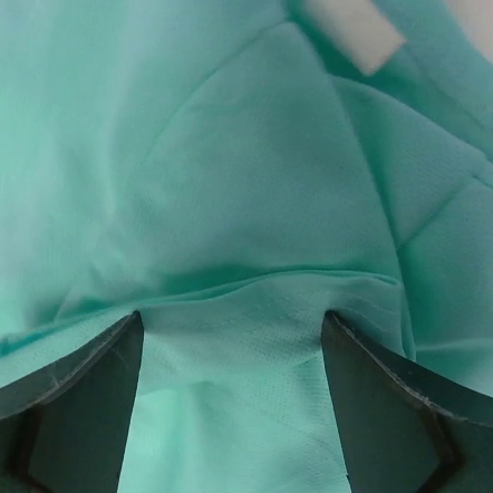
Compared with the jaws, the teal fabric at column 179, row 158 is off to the left.
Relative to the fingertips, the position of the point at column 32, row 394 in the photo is lower.
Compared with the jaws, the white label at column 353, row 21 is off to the right.
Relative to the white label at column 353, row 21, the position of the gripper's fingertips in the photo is lower.
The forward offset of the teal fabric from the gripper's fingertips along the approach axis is 41 millimeters.
